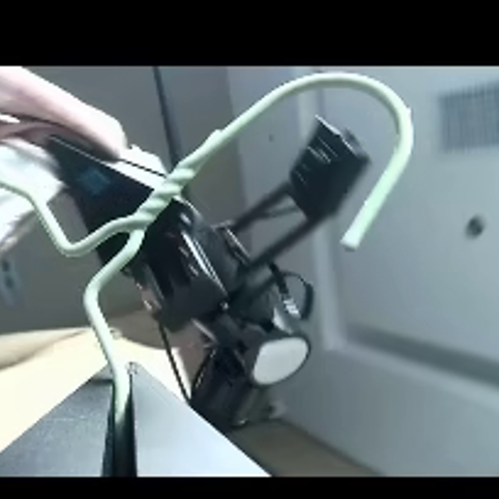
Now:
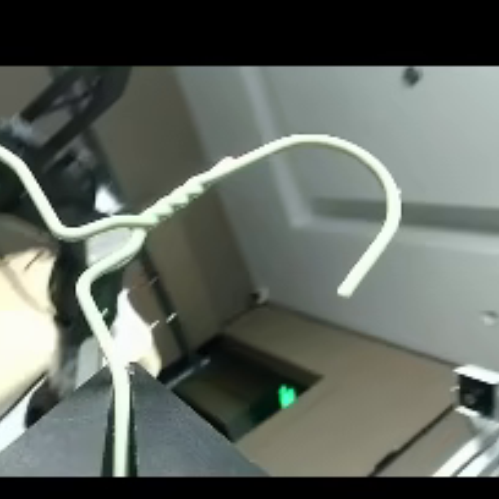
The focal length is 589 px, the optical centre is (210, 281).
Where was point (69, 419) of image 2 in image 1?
on the gripper
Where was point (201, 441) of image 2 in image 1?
on the gripper
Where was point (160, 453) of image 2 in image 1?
on the gripper
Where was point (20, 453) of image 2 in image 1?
on the gripper
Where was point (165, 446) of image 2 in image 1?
on the gripper
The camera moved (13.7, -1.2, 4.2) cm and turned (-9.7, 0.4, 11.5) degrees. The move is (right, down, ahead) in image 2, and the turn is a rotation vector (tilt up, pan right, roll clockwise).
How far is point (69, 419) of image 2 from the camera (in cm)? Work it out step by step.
Same point in image 1: it moves with the camera, so can't triangulate
Depth ~ 12.1 cm
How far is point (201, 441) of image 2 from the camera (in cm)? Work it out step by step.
Same point in image 1: it moves with the camera, so can't triangulate
Depth ~ 11.2 cm
